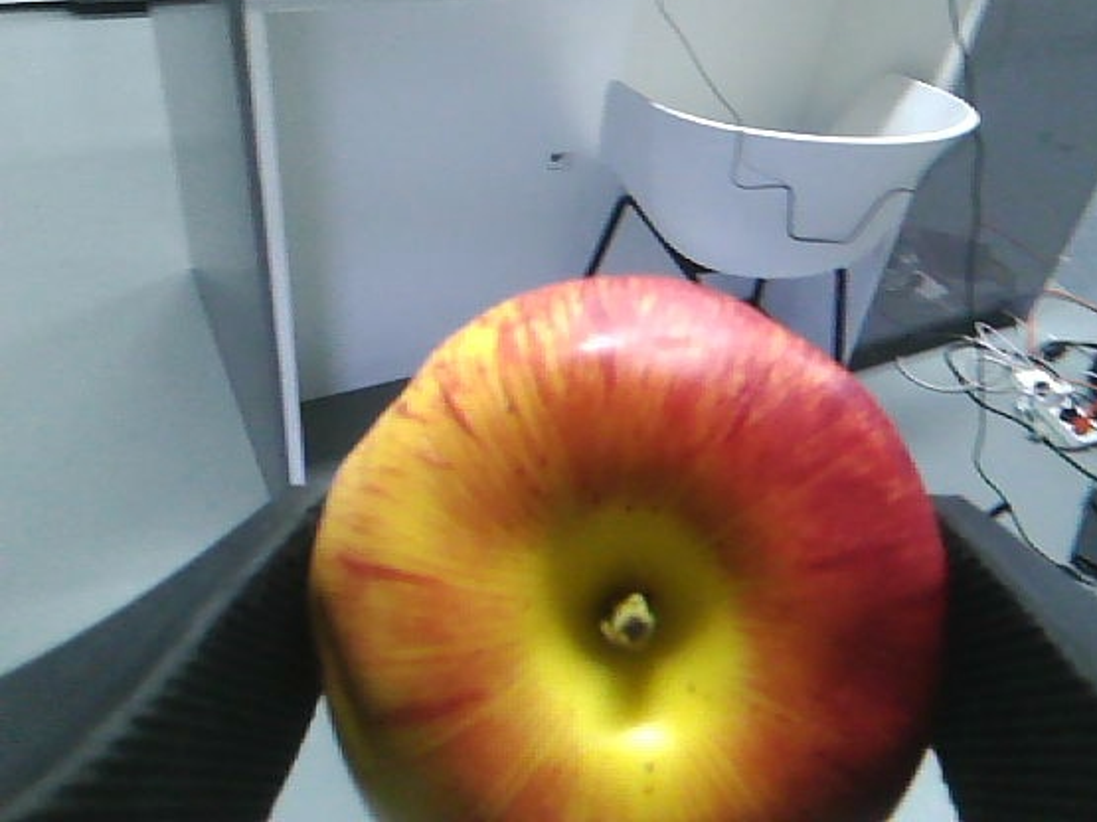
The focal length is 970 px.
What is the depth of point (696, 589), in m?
0.10
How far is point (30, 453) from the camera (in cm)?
165.0
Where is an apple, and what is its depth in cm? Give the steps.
Location: (629, 469)
Edge pixels: (315, 549), (943, 549)
Span in the image = 943 - 315 = 628 px
True span ≈ 6.7 cm
Depth = focal length * true span / span in the image = 970 * 6.7 / 628 = 10.3 cm
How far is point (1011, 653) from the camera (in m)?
0.09
